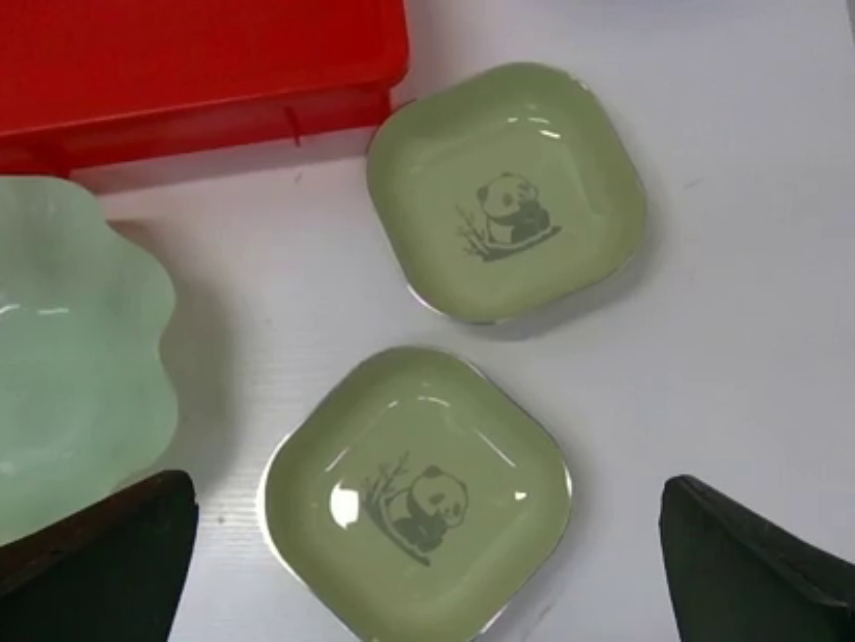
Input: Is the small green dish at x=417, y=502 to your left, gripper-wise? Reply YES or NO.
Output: YES
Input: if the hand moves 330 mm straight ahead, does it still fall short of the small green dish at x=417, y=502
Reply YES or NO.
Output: NO
